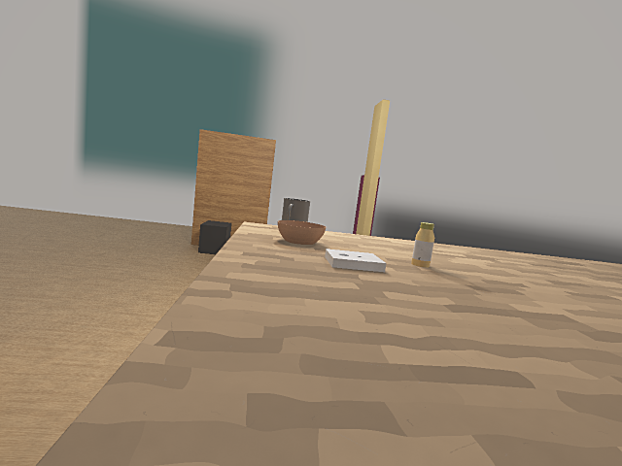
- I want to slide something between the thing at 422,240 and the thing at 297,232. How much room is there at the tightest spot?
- Around 231 millimetres
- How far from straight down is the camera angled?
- Around 82 deg
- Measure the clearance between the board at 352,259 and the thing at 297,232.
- Around 110 millimetres
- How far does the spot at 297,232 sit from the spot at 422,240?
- Around 300 millimetres
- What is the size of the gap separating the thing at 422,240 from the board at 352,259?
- Around 104 millimetres
